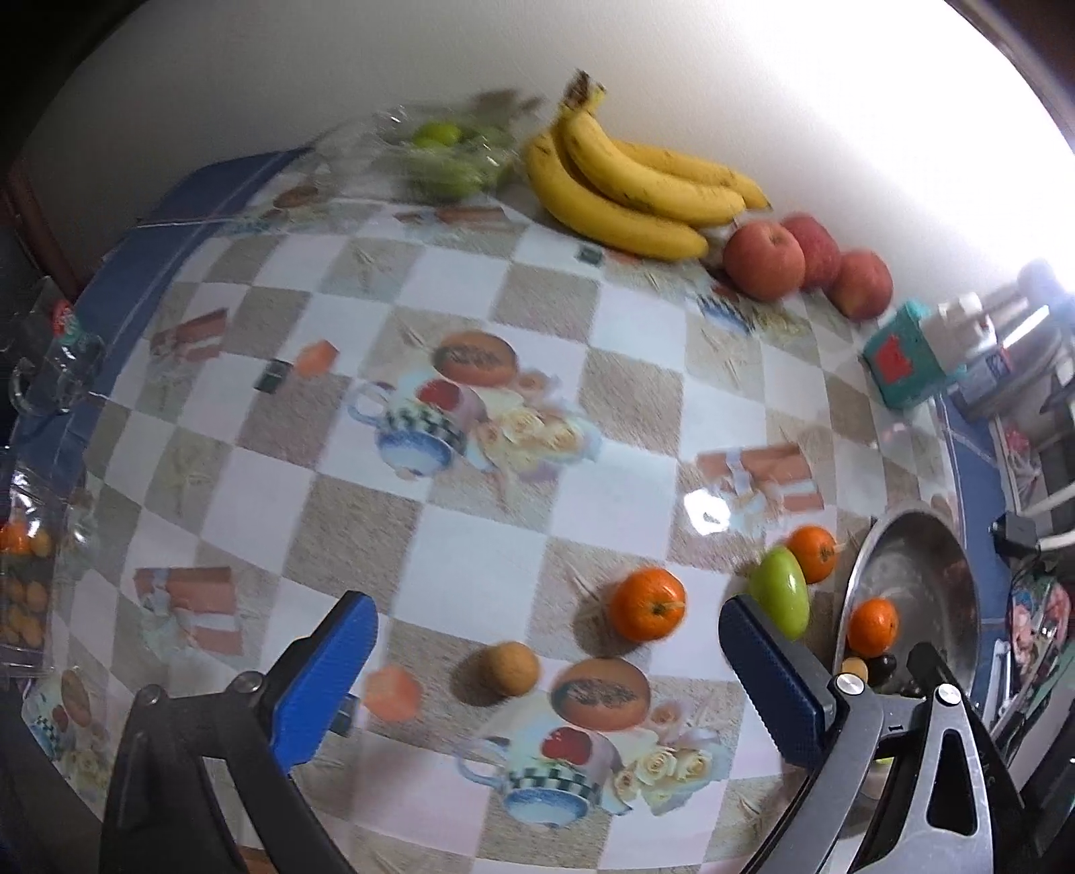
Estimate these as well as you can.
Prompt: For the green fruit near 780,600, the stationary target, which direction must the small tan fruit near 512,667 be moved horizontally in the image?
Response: right

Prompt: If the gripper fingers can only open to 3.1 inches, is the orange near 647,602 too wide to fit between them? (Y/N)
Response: N

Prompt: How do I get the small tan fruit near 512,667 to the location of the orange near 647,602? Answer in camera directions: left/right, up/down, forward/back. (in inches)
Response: right by 2.4 inches / up by 1.0 inches / forward by 0.5 inches

